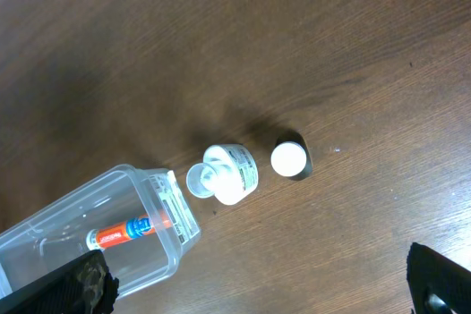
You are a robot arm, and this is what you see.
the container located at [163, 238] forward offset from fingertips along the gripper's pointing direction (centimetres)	17.3
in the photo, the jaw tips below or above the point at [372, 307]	above
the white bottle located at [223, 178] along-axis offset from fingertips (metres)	0.169
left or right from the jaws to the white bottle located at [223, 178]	left
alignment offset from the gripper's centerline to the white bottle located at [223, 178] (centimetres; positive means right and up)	-2.2, -5.8
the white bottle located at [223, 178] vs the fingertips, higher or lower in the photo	higher
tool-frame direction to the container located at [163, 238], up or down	down
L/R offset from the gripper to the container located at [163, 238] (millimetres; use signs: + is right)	-88
